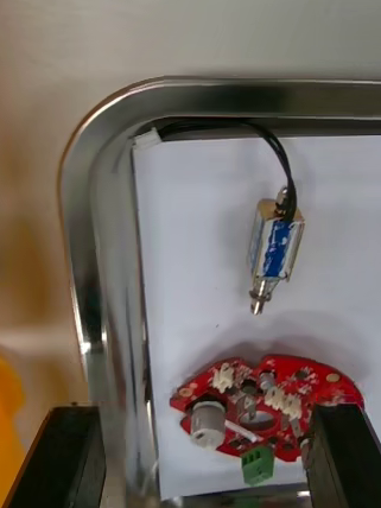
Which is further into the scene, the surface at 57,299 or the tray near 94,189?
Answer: surface at 57,299
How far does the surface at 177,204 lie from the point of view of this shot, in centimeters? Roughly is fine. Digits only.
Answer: 18
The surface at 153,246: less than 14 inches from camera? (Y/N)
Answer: Y
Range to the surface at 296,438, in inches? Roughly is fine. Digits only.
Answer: 10
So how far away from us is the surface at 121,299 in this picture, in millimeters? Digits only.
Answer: 190
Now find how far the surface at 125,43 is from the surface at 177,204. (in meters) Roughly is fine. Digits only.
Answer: 0.06
